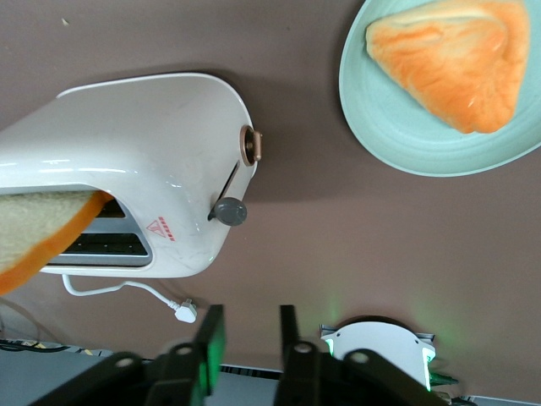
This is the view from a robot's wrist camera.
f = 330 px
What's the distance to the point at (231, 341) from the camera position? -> about 67 cm
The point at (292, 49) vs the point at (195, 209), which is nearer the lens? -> the point at (195, 209)
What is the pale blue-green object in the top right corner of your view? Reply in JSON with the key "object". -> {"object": "plate"}
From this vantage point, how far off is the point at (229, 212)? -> about 24 cm
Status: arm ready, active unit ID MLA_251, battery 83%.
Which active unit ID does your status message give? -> MLA_251
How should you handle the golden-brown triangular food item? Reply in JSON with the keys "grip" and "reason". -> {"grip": "light, closing slowly on opposite sides", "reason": "it looks soft and could be squashed or torn"}
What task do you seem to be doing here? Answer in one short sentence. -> I seem to be making toast, with a slice of bread at the toaster.
